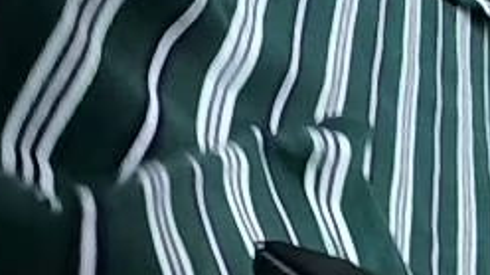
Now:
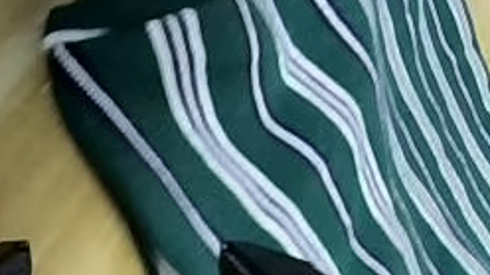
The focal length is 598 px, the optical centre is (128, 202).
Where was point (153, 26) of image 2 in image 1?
moved
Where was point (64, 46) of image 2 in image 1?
moved
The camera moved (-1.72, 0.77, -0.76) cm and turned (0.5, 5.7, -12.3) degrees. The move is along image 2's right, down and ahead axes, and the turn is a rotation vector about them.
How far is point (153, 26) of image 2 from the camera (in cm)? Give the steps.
Match in image 1: it moved, so can't triangulate
Depth ~ 11.3 cm
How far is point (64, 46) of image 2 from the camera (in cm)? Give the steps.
Match in image 1: it moved, so can't triangulate
Depth ~ 11.1 cm
